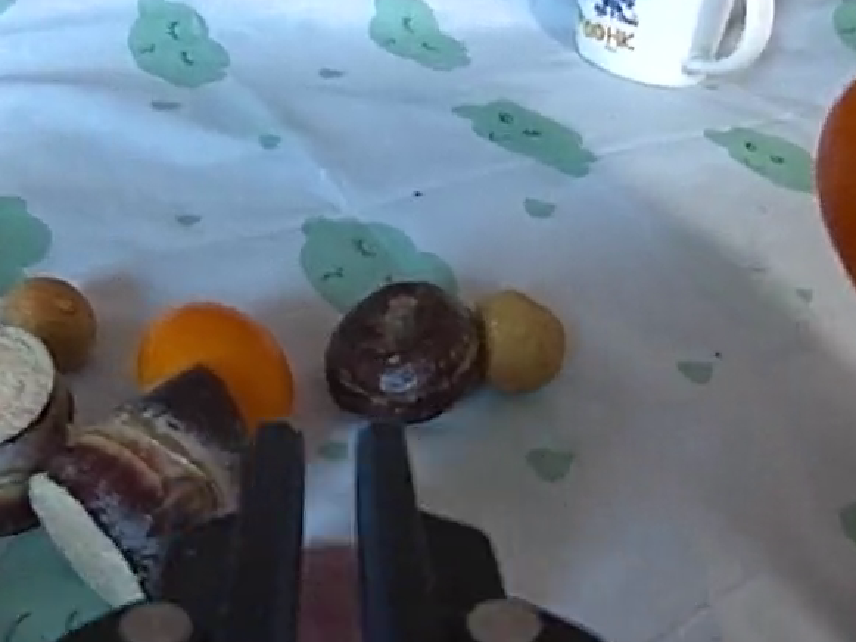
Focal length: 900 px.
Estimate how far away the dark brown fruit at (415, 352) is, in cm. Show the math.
Actual span ≈ 4.0 cm
Edges: (326, 352), (483, 352)
Apparent span = 483 − 326 = 157 px
Distance = focal length × actual span / apparent span = 900 × 4.0 / 157 = 22.9 cm
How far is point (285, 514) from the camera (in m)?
0.097
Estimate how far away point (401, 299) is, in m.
0.236
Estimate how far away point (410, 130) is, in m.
0.365
